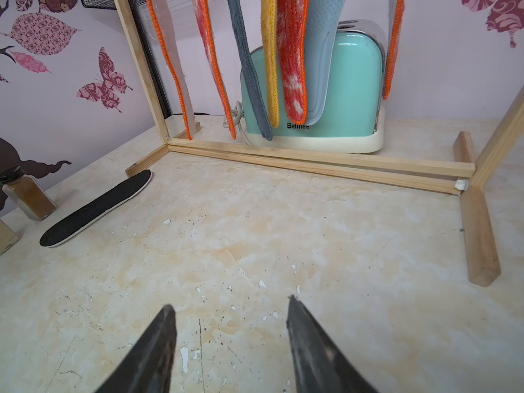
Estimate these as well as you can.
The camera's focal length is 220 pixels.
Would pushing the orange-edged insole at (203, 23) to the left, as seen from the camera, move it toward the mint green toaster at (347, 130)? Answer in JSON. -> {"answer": "no"}
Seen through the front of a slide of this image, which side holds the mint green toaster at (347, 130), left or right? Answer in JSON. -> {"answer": "right"}
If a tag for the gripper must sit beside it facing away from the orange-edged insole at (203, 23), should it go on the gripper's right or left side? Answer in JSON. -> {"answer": "right"}
